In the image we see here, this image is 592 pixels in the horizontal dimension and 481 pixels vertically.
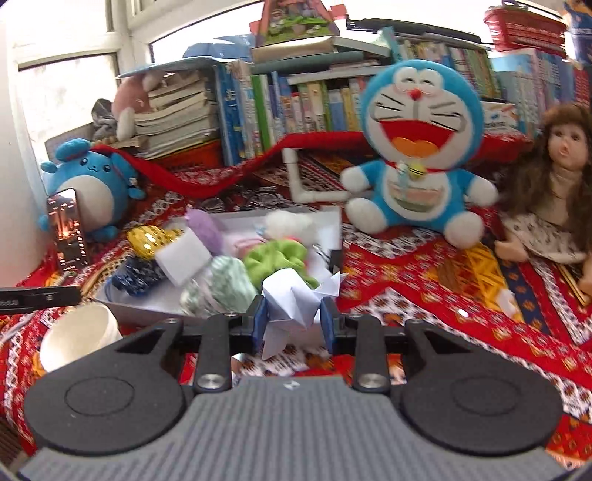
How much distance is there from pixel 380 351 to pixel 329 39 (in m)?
0.543

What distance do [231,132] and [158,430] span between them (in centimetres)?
54.5

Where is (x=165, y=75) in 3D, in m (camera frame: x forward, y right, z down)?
(0.474, -0.276, -0.346)

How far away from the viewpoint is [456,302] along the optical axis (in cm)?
24.5

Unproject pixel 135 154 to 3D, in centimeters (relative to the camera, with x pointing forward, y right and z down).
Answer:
(52.1, -34.8, -18.0)

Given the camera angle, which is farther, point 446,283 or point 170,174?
point 170,174

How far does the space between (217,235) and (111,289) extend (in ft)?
0.570

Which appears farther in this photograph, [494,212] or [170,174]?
[170,174]

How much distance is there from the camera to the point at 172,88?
49.3 cm

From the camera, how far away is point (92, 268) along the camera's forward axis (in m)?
0.414

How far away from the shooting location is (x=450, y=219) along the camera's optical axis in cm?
32.5

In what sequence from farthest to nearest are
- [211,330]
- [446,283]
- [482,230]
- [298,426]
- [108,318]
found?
[482,230] → [446,283] → [108,318] → [211,330] → [298,426]

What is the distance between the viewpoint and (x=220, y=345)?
0.073 meters

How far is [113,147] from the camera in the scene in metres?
0.500

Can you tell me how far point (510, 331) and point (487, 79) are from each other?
0.493 metres

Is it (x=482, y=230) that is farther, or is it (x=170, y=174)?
(x=170, y=174)

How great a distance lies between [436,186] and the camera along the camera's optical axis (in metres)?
0.318

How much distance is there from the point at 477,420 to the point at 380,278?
0.265 m

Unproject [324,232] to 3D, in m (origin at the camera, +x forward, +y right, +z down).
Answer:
(0.397, 0.045, -0.005)

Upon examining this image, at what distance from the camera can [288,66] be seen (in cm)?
45.1

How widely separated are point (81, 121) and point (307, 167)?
25.25 inches

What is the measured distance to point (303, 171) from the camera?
0.538m

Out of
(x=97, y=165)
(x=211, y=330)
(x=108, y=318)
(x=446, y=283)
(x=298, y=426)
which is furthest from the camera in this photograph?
(x=97, y=165)
